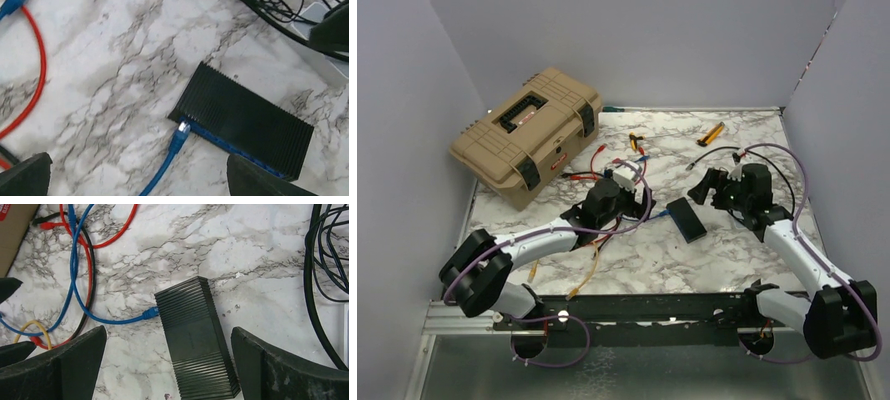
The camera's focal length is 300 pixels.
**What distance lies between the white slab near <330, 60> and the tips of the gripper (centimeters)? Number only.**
32

